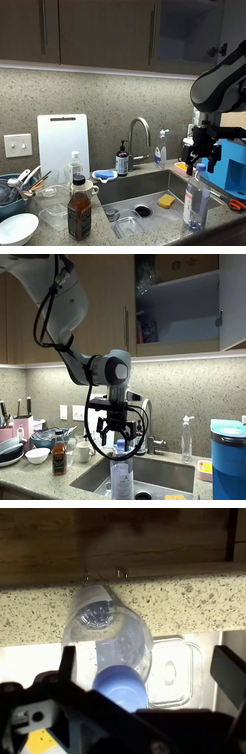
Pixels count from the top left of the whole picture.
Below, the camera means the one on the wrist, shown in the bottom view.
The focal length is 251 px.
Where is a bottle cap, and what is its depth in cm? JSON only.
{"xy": [121, 686], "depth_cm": 14.0}
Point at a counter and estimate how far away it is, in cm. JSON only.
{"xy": [203, 601], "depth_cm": 39.2}
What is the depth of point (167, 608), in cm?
39.2
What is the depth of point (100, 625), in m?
0.215
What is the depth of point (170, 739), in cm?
7.4
